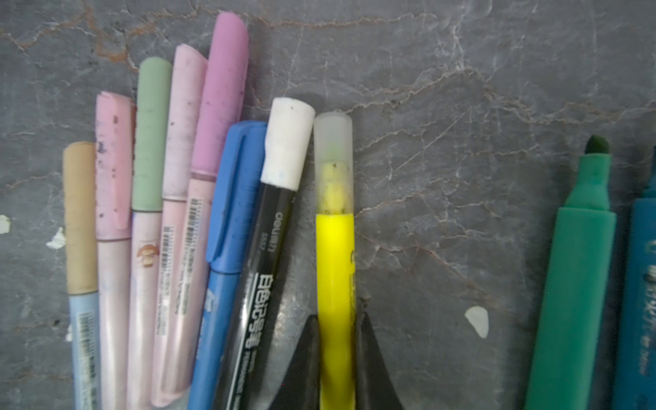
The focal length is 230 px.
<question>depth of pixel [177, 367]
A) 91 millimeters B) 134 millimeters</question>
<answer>A</answer>
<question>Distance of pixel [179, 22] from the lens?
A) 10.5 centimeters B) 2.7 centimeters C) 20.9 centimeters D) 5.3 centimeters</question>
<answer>A</answer>
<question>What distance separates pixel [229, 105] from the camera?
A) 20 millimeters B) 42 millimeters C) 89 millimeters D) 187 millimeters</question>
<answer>C</answer>
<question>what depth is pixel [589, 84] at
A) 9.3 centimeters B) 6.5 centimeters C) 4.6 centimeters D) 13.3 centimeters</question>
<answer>A</answer>
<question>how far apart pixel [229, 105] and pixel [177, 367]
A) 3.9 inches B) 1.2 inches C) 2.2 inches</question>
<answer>A</answer>
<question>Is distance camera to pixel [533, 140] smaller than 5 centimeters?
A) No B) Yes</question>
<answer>A</answer>
